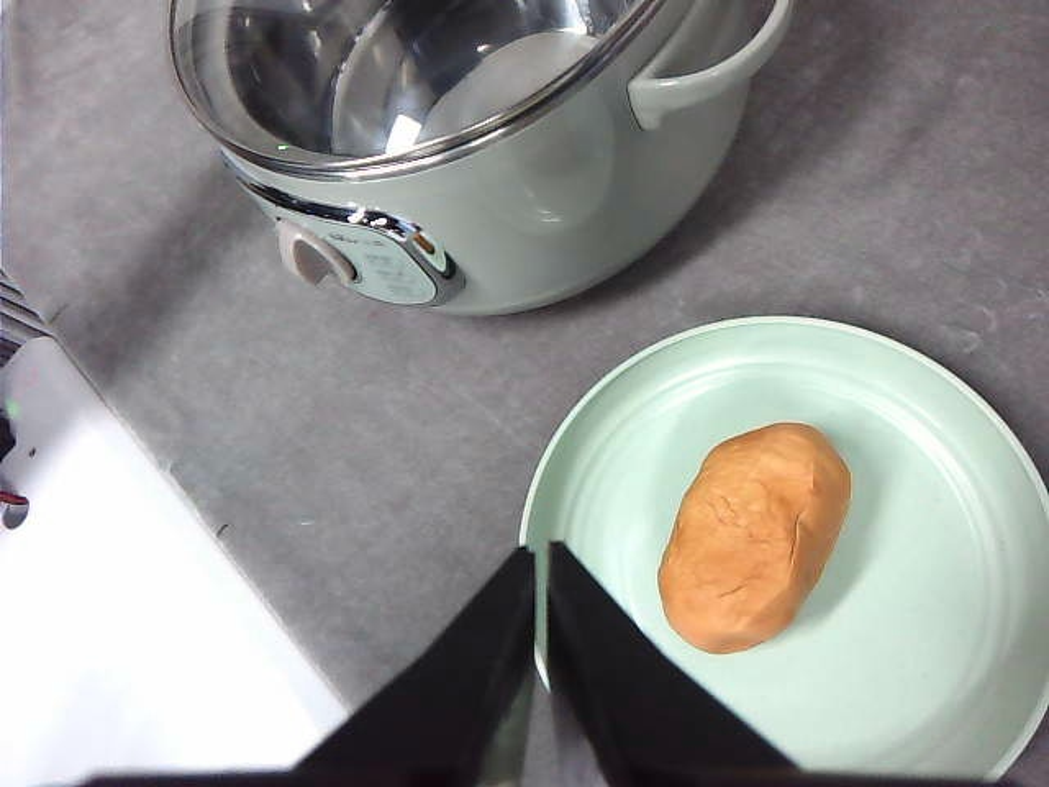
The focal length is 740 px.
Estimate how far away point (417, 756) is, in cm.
6.8
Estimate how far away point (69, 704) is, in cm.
39.0
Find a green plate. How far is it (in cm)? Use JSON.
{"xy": [951, 658], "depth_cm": 27.2}
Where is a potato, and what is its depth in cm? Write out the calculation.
Position in the image: (754, 535)
Edges: (697, 647), (807, 425)
Size in pixels = √((807 - 697)² + (647 - 425)²) = 248 px
Physical size ≈ 9.1 cm
Distance = focal length × physical size / size in pixels = 740 × 9.1 / 248 = 27.2 cm
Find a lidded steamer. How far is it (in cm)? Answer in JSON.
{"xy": [494, 215], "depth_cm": 28.7}
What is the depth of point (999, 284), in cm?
31.8
